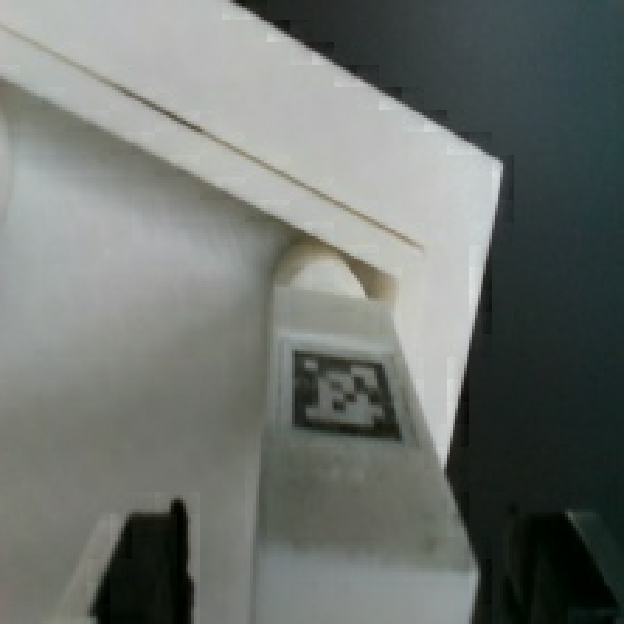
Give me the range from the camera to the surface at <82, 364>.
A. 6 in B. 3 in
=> A. 6 in
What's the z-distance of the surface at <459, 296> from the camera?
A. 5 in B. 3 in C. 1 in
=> A. 5 in
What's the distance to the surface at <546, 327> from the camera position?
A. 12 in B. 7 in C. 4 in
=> B. 7 in
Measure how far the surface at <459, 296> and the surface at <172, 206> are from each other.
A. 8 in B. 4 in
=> B. 4 in
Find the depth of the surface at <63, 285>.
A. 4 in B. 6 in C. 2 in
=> B. 6 in
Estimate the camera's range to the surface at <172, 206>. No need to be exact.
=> 6 in.
